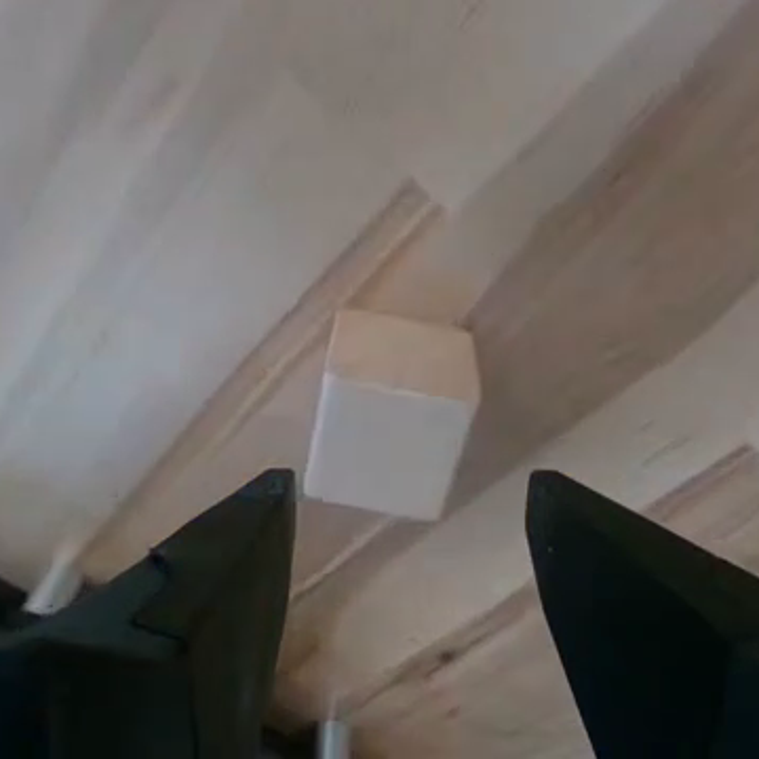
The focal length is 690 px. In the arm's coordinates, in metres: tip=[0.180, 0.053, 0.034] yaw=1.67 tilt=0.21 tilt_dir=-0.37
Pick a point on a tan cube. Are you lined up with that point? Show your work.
Tan cube: pixel (401, 370)
Spot straight below the gripper: (425, 429)
Error right in the image ≈ -0.005 m
Error up in the image ≈ 0.008 m
Image right, in the arm's axes = (cos(yaw), sin(yaw)) = (cos(1.67), sin(1.67)) = (-0.099, 0.995)
Image up, in the arm's axes = (-sin(yaw), cos(yaw)) = (-0.995, -0.099)
Move = error right × image right + error up × image up = -0.005 × (-0.099, 0.995) + 0.008 × (-0.995, -0.099) = (-0.007, -0.006) m
Target = tip + move = (0.180, 0.053) + (-0.007, -0.006) = (0.173, 0.047) m
Distance to move = √((-0.007)² + (-0.006)²) = 0.009 m
Lined up (within 0.02 m)? 0.009 < 0.02, so yes
